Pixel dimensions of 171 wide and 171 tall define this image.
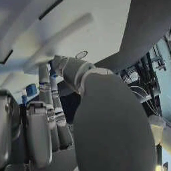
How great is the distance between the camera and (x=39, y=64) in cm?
12.1

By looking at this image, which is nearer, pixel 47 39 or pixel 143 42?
pixel 47 39

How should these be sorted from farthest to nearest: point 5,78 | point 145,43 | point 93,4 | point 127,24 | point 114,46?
point 145,43
point 114,46
point 127,24
point 5,78
point 93,4

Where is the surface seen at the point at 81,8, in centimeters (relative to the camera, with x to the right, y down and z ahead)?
(-0.3, -5.8, 7.4)

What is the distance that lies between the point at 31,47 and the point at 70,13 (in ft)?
0.17

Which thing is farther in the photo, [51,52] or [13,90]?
[13,90]

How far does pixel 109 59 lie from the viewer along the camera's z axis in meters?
0.28

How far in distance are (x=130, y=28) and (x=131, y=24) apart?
0.47 inches

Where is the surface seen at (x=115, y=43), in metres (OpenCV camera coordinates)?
(0.065, -0.071, 0.181)

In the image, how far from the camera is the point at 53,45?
10.1cm

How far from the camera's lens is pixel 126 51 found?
26.2 centimetres

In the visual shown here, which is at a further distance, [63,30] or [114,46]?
[114,46]

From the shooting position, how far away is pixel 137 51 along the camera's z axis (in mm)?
319

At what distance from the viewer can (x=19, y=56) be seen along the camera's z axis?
8.5cm

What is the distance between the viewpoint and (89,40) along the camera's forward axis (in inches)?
5.09

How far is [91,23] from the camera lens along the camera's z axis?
0.323ft

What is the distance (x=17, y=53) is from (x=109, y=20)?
115 mm

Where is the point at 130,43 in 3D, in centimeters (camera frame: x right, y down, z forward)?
(11.5, -8.8, 21.1)

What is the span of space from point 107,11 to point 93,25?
0.02 m

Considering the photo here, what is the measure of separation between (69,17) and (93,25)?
0.04 meters

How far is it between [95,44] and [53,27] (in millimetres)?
88

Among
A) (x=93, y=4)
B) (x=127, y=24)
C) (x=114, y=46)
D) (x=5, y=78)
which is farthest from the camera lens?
(x=114, y=46)

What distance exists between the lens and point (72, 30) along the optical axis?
0.09m
